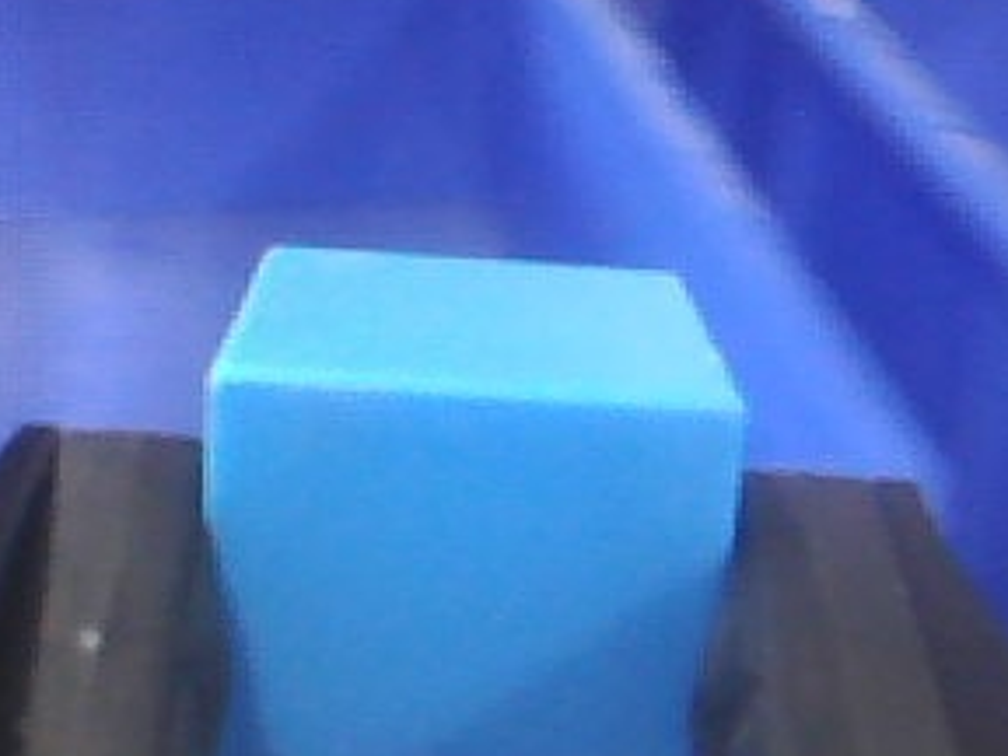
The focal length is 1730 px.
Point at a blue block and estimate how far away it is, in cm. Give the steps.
Position in the image: (470, 533)
Endpoints: (220, 549), (719, 587)
Apparent span = √((719 − 220)² + (587 − 549)²) = 500 px
Physical span ≈ 3.3 cm
Distance = focal length × physical span / apparent span = 1730 × 3.3 / 500 = 11.4 cm
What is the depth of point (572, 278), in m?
0.150
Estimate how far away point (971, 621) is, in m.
0.102
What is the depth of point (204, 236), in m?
0.832
